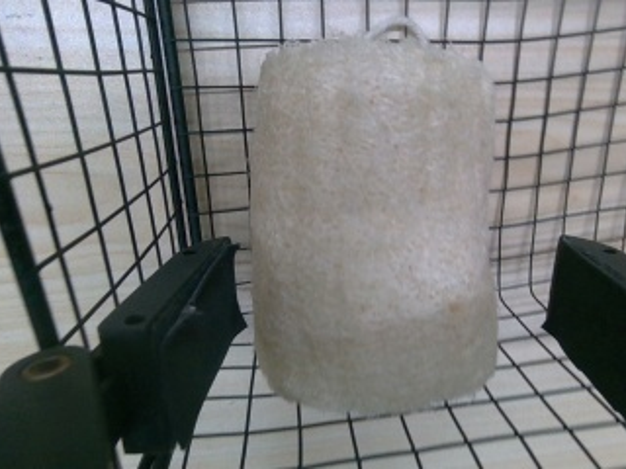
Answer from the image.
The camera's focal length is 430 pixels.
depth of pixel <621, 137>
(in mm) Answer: 145 millimetres
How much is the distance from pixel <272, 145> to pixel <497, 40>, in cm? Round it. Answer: 9 centimetres
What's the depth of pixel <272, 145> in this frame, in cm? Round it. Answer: 9 centimetres
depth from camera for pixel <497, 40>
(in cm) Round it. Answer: 13 centimetres
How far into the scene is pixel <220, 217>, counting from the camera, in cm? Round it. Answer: 15 centimetres
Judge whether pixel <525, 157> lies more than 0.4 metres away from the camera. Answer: no
